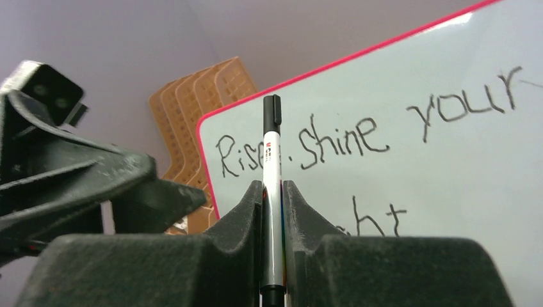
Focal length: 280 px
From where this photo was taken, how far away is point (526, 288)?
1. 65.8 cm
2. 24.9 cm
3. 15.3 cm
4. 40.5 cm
2.
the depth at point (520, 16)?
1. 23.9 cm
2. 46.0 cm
1.
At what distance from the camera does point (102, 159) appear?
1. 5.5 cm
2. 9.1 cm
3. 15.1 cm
3.
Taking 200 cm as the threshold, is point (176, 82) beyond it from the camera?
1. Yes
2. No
2.
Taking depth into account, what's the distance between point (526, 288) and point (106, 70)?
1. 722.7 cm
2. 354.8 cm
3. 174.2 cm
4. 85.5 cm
4.
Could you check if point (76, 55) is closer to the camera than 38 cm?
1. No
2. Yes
1.
